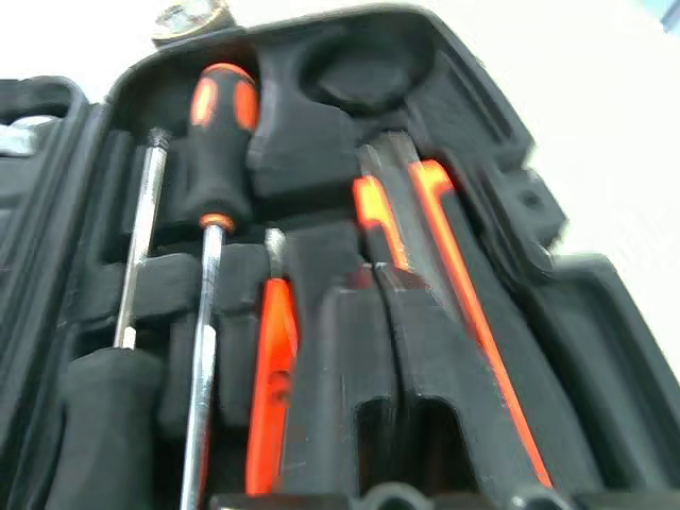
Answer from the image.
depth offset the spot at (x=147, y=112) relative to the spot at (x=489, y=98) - 4.1cm
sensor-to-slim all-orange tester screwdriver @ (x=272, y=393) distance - 9.6cm
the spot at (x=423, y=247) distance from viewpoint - 11.6cm
